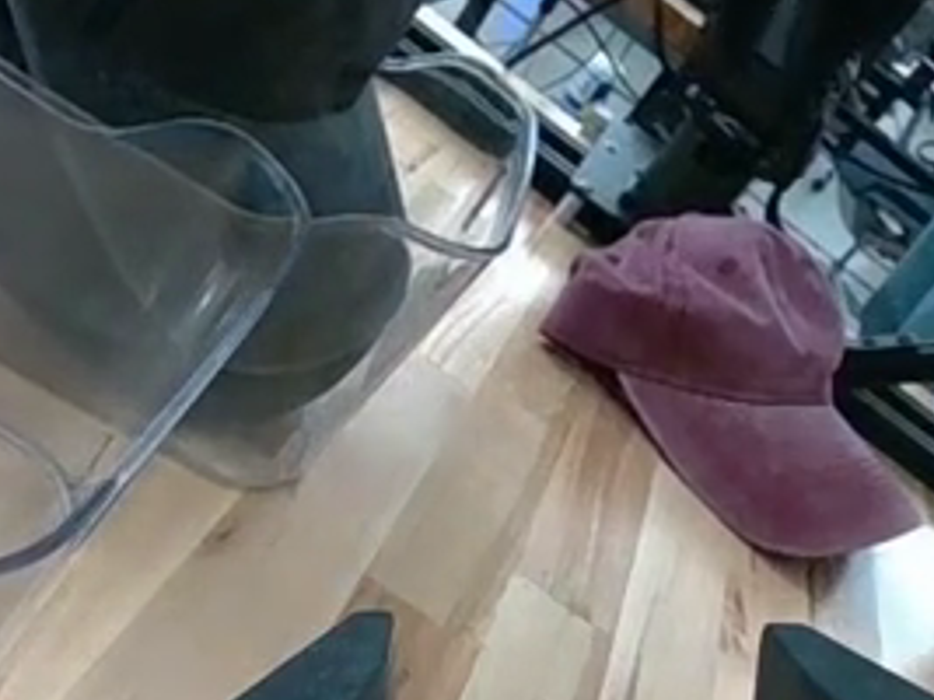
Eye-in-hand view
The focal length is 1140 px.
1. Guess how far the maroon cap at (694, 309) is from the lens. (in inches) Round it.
The camera is 20 inches from the maroon cap at (694, 309).
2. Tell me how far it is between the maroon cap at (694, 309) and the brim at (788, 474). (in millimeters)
87 millimeters
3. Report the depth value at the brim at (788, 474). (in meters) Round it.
Around 0.52 meters.
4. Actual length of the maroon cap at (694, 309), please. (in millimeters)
Roughly 189 millimeters at its longest.
